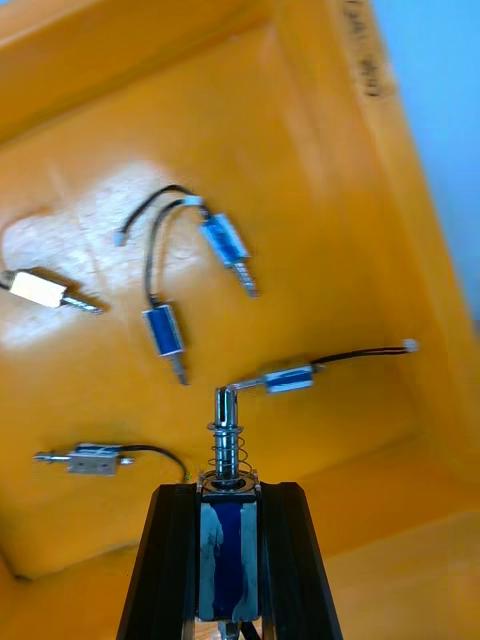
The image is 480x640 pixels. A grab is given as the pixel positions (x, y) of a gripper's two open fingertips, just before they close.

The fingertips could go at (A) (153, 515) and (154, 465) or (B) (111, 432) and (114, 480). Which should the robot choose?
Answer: B

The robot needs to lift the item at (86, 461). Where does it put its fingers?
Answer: [[97, 480], [99, 429]]

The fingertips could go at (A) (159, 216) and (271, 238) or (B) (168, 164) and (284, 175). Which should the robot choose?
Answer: A

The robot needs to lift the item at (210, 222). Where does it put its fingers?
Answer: [[202, 262], [254, 228]]

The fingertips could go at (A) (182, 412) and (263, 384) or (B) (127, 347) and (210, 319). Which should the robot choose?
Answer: B

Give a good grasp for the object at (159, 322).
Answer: [[141, 345], [198, 327]]

